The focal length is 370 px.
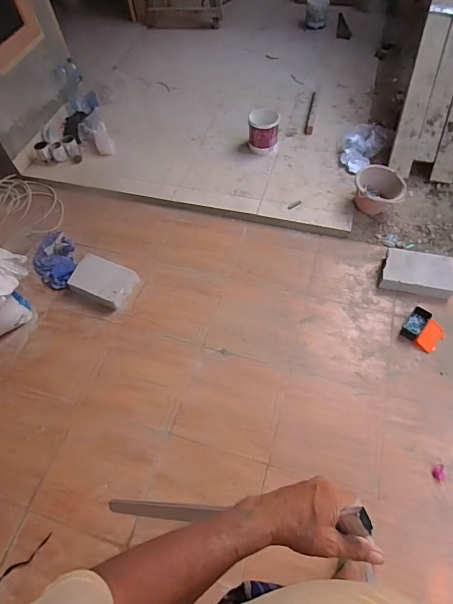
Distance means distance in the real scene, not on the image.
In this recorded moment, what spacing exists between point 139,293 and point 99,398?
1.725ft

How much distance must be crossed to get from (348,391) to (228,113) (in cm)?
197.0

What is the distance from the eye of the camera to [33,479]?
137.7cm

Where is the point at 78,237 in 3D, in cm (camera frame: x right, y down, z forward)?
(-80.6, -35.1, 204.3)

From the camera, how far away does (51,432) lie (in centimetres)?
146.2

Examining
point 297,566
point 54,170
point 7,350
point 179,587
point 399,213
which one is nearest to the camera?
point 179,587

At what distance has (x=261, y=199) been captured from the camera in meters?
2.06

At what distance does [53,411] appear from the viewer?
152.2 centimetres

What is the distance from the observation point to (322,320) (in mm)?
1733

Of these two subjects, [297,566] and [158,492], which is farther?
[158,492]

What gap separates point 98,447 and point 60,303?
737mm

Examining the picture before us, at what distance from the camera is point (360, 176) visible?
1933 mm

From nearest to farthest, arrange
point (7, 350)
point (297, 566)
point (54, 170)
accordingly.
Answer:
point (297, 566)
point (7, 350)
point (54, 170)

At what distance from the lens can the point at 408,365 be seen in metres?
1.58

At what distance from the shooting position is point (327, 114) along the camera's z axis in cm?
245.6

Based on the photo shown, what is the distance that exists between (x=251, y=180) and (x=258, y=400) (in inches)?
49.73

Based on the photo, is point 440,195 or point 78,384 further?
point 440,195

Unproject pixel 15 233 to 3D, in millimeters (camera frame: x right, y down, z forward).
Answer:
(-1059, -345, 1880)

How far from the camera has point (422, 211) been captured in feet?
6.48

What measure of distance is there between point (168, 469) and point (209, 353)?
489 millimetres

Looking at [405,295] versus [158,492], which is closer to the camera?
[158,492]

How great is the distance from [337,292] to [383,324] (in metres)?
0.26

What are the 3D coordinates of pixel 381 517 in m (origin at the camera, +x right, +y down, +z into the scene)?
(0.534, 0.744, 1.291)
